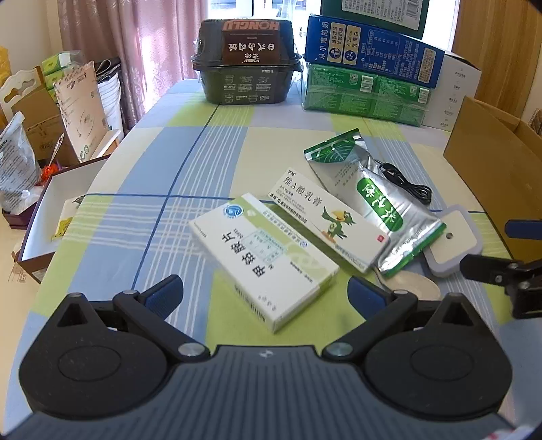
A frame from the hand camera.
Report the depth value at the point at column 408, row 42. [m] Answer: 0.326 meters
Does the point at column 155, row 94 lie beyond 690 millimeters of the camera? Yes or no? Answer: yes
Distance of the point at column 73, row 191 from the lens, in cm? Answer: 62.1 centimeters
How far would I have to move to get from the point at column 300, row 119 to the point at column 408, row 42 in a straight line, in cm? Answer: 26.5 centimeters
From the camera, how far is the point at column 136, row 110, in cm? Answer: 130.3 centimeters
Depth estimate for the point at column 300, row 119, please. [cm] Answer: 42.3 centimeters
